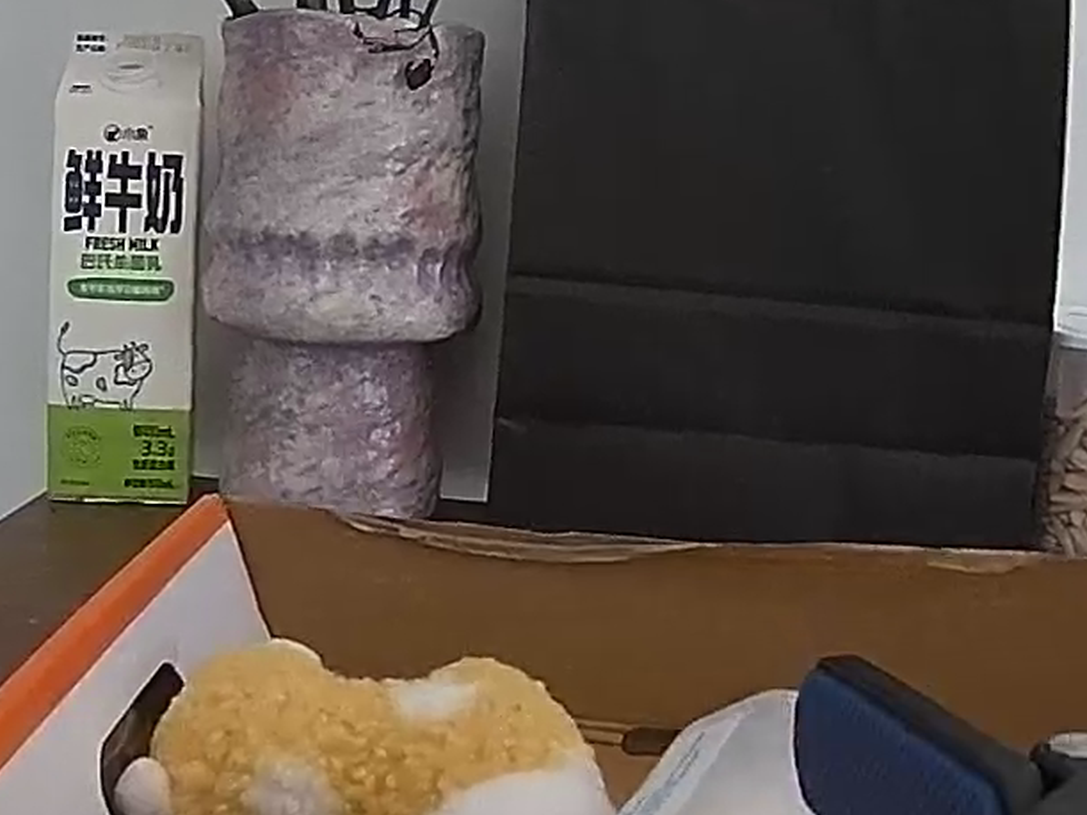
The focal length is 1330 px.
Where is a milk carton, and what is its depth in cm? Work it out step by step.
Location: (125, 289)
Opposite edges: (50, 267), (194, 271)
Size in the image = sqrt((194 - 50)^2 + (271 - 267)^2) = 144 px
True size ≈ 7.2 cm
Depth = focal length * true size / size in the image = 1330 * 7.2 / 144 = 66.5 cm
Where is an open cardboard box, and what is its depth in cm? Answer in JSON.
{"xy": [707, 625], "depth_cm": 39.9}
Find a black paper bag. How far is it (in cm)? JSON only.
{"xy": [787, 198], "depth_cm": 57.5}
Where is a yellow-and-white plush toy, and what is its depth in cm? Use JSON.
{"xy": [370, 762], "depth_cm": 28.3}
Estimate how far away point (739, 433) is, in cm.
58.6
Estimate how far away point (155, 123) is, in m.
0.637
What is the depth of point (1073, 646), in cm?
38.2
